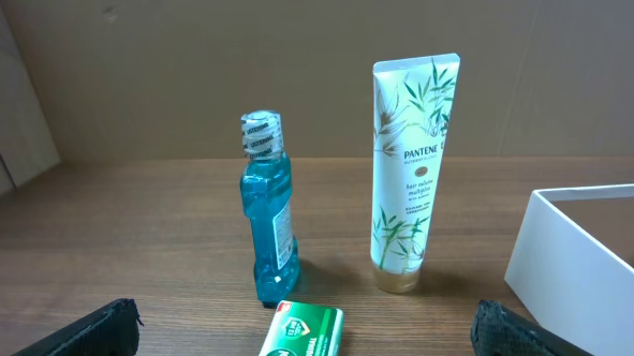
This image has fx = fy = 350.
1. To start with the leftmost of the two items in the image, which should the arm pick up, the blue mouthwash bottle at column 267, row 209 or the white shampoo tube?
the blue mouthwash bottle
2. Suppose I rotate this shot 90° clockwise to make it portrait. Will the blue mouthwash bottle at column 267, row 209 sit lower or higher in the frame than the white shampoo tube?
higher
